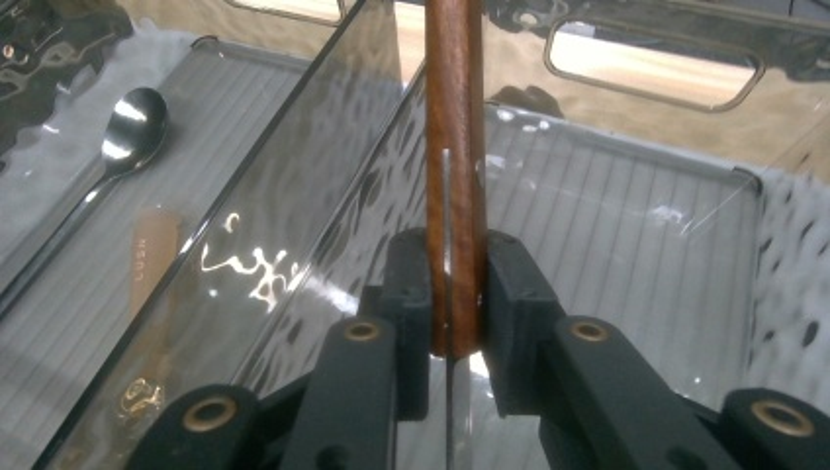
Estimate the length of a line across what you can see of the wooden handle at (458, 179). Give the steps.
Real span: about 1.2 cm
Edges: (427, 179), (482, 179)
Span in pixels = 482 - 427 = 55 px
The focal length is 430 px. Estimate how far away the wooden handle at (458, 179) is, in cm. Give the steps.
Distance from the camera = focal length * real span / span in pixels = 430 * 1.2 / 55 = 9.4 cm
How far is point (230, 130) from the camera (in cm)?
24.4
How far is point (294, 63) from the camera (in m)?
0.265
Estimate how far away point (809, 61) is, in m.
0.158
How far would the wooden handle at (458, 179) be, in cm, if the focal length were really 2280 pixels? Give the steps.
Distance from the camera = focal length * real span / span in pixels = 2280 * 1.2 / 55 = 49.7 cm
